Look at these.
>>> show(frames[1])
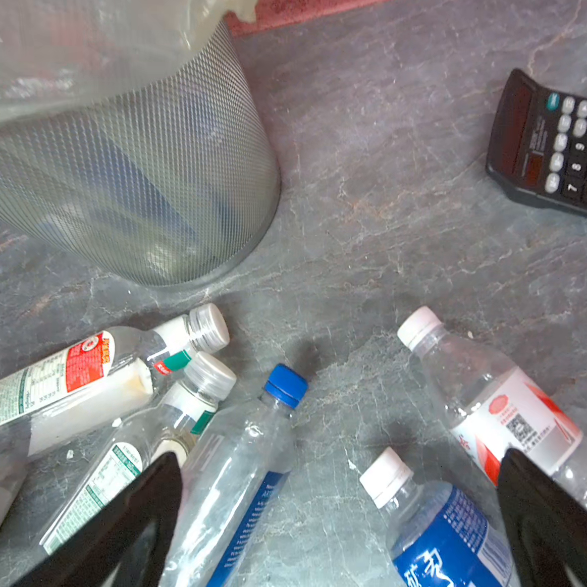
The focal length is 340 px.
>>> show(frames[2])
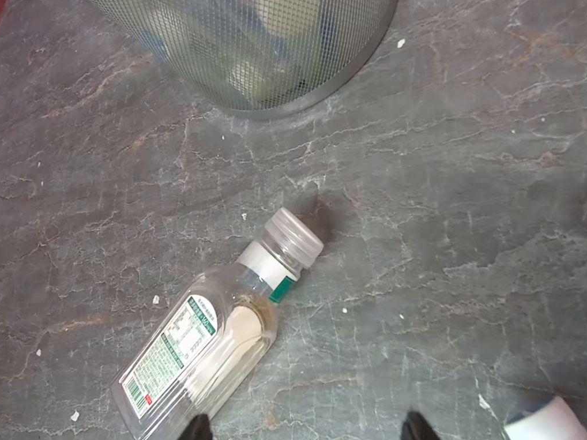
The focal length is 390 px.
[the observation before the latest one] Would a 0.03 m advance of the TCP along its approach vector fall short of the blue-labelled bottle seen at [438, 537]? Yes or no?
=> yes
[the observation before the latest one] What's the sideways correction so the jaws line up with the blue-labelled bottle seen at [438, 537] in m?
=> 0.060 m right
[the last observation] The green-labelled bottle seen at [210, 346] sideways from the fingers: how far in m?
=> 0.052 m left
